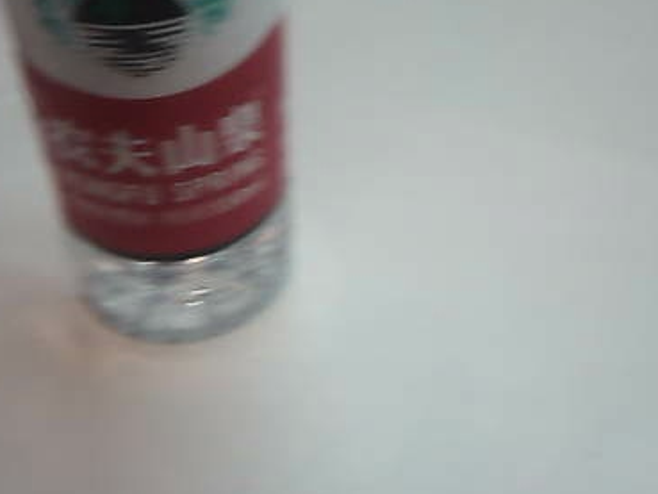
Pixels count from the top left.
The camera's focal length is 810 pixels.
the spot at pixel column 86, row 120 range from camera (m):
0.170
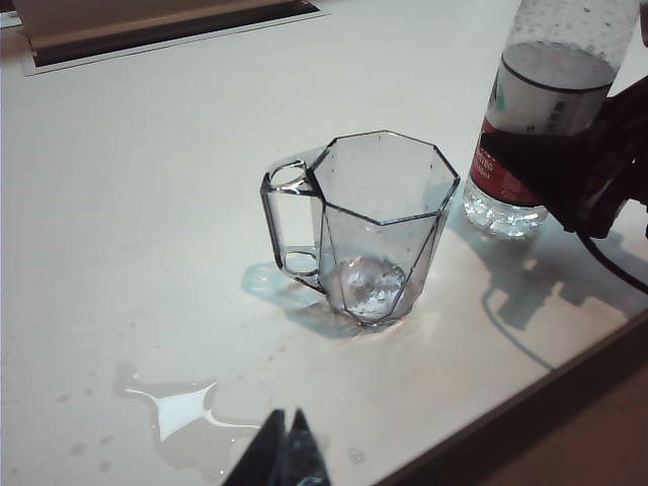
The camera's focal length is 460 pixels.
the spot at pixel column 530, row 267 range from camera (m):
0.337
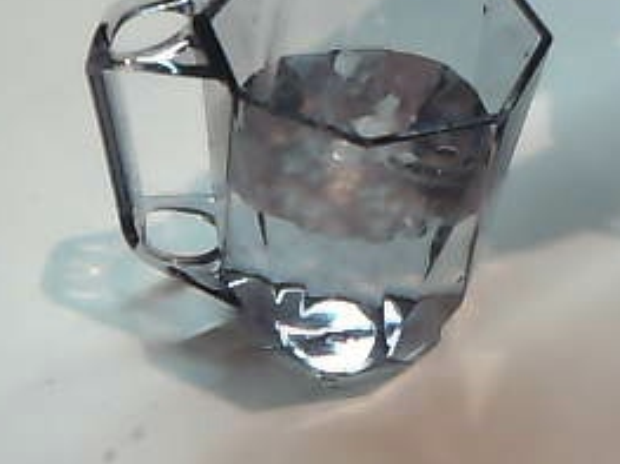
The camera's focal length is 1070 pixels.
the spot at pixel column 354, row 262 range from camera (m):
0.274
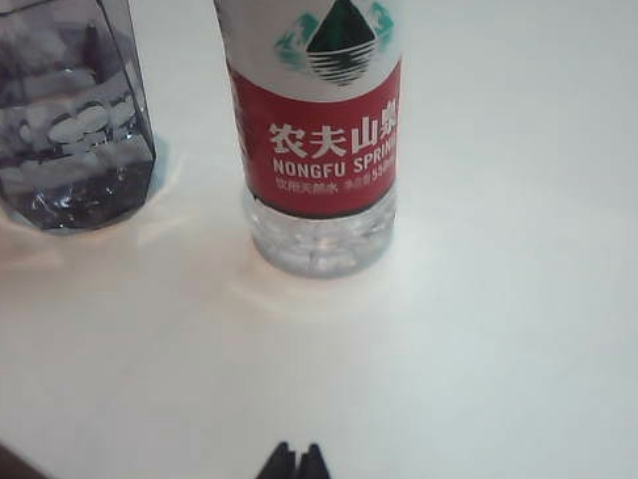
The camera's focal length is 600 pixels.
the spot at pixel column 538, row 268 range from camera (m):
0.247
